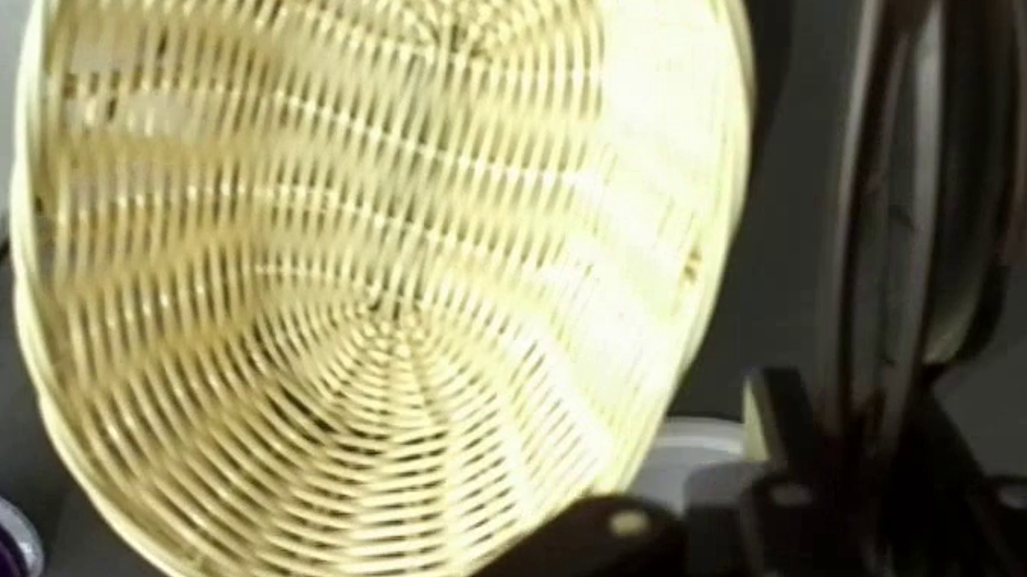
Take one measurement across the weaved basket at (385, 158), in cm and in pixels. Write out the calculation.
Real size ≈ 16.2 cm
Opposite edges: (11, 211), (740, 211)
Size in the image = 740 - 11 = 729 px
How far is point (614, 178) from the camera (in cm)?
28.1
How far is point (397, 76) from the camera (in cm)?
28.9
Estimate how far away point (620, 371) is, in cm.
27.8
